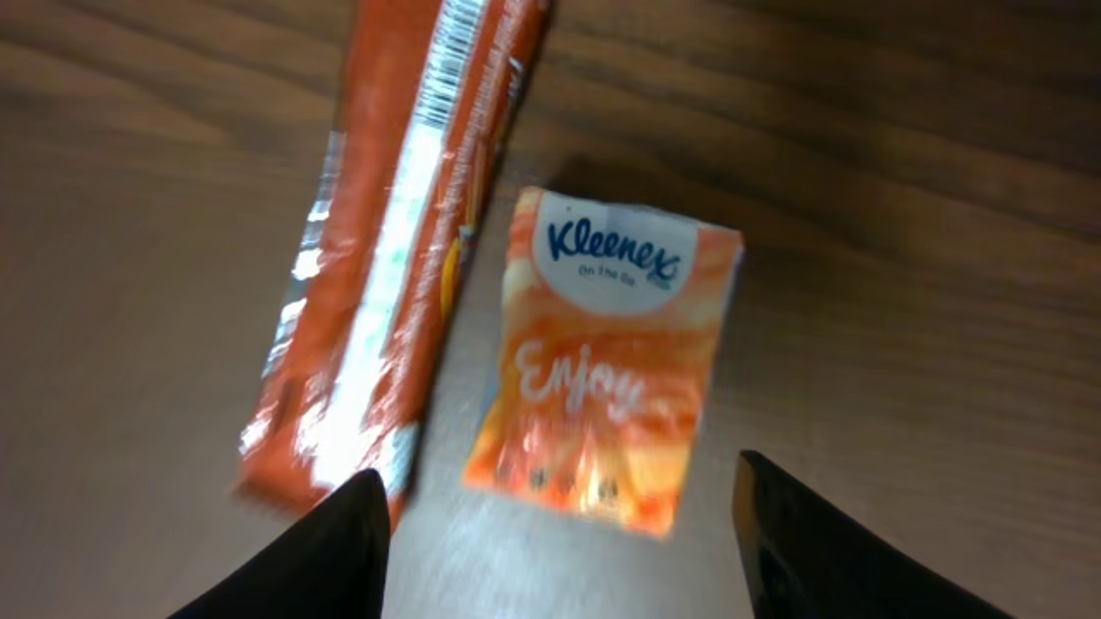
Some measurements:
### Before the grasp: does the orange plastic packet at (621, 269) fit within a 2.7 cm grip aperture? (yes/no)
No

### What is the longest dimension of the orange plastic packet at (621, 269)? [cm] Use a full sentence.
Along its longest axis, the orange plastic packet at (621, 269) measures 7.2 cm.

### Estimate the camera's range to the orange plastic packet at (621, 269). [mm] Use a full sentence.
The orange plastic packet at (621, 269) is at a depth of 124 mm.

